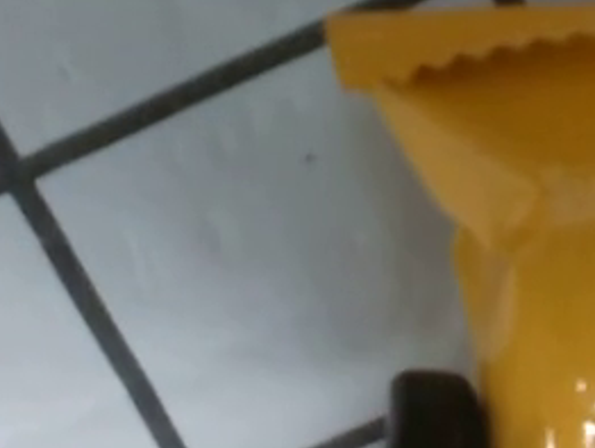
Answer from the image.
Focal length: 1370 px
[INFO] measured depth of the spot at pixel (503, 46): 11 cm
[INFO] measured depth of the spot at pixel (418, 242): 14 cm
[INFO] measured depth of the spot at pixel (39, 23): 13 cm
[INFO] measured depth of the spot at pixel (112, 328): 14 cm
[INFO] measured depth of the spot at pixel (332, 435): 14 cm
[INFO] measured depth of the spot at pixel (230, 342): 14 cm
